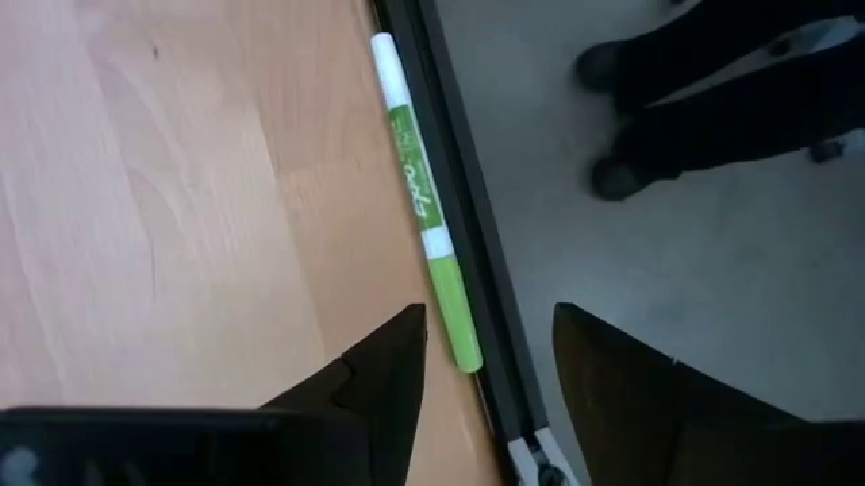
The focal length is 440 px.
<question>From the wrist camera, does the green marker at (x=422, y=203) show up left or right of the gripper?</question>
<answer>left</answer>
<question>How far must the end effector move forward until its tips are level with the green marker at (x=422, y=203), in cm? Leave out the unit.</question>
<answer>6.9</answer>
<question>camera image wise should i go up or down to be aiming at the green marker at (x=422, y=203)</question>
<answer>up</answer>
